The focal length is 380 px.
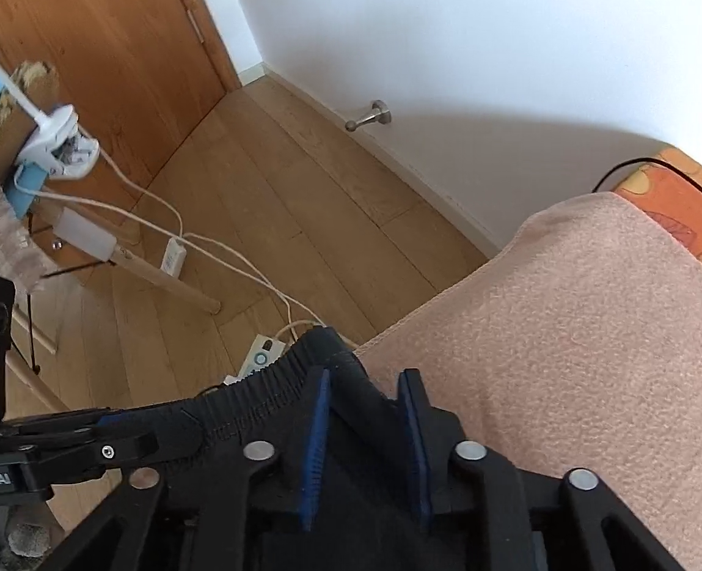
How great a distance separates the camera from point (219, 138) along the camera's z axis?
3.208 ft

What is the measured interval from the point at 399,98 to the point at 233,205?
443mm

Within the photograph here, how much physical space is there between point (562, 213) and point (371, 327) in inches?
16.15

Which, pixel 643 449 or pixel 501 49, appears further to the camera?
pixel 501 49

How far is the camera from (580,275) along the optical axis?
0.156 m

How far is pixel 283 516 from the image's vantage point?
0.063 metres

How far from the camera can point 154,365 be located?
645 mm

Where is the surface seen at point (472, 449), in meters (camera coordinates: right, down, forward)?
(0.027, 0.037, 0.076)

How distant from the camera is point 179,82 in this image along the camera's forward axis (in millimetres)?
931

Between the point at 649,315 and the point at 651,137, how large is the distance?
17.9 centimetres

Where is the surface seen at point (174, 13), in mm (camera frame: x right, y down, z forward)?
(-521, -793, 797)

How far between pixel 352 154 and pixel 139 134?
62.1 cm

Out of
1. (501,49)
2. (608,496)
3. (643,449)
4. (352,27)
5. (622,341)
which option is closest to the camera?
(608,496)

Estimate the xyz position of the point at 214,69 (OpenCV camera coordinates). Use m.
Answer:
(-0.448, -0.698, 1.024)

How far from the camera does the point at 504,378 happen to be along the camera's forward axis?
142 mm

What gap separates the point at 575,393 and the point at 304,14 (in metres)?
0.793

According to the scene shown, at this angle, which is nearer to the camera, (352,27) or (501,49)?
(501,49)

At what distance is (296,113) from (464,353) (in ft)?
3.088

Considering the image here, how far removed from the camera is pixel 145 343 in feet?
2.224

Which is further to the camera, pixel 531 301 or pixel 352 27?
pixel 352 27

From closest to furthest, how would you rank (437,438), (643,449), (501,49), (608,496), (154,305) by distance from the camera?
(608,496) → (437,438) → (643,449) → (501,49) → (154,305)

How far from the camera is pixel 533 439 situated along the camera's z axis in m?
0.125

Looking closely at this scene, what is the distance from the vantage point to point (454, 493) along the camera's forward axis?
0.067 meters
